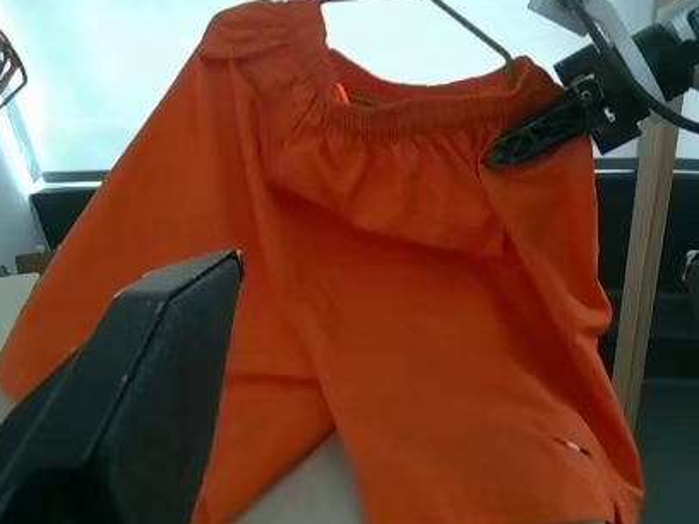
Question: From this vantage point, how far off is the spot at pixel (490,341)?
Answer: The camera is 17.8 in from the spot at pixel (490,341).

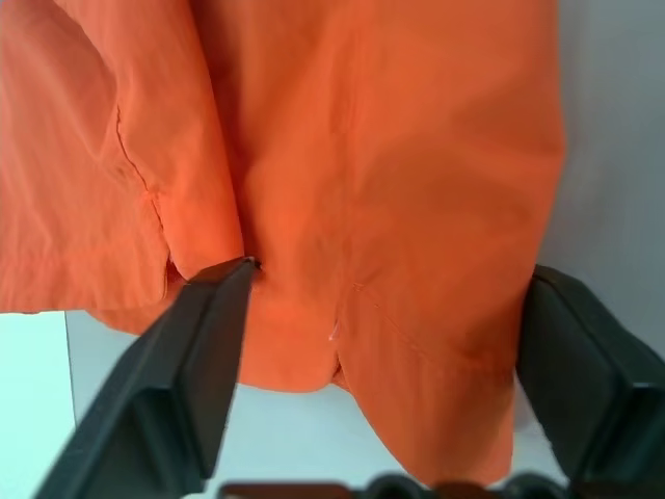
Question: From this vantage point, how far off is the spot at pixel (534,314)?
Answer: The camera is 3.1 in from the spot at pixel (534,314).

